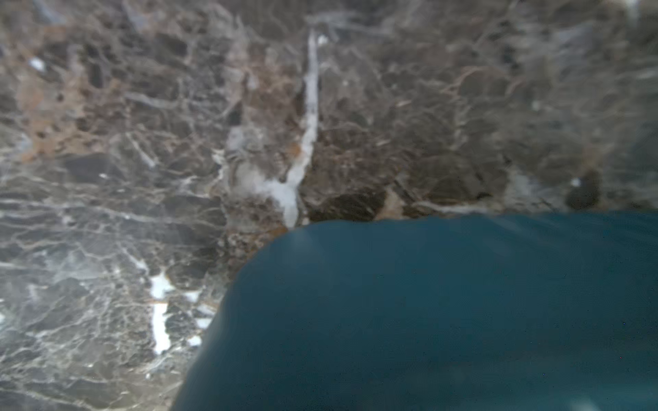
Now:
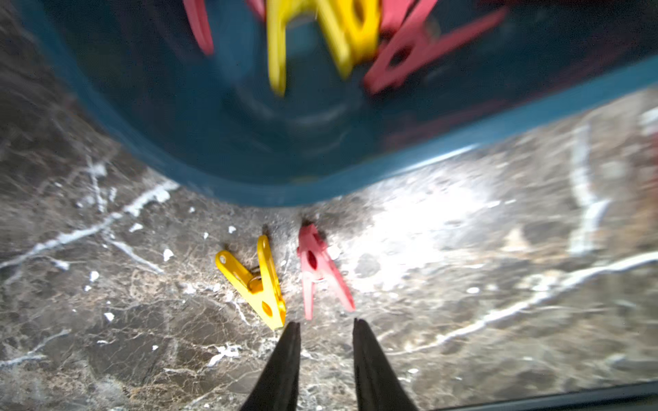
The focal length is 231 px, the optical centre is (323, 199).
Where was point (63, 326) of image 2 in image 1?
out of view
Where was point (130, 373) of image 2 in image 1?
out of view
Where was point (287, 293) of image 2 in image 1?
out of view
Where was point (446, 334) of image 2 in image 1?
out of view
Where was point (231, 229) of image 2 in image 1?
out of view
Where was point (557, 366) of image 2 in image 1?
out of view
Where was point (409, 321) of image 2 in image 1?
out of view
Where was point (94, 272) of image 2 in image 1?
out of view
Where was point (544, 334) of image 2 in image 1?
out of view
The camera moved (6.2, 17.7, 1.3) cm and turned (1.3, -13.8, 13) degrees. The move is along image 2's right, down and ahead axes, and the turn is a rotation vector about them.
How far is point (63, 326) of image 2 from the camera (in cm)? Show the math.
In image 1: out of view, so can't triangulate
Estimated depth: about 16.2 cm
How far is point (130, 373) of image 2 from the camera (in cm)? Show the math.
In image 1: out of view, so can't triangulate
Estimated depth: about 17.5 cm
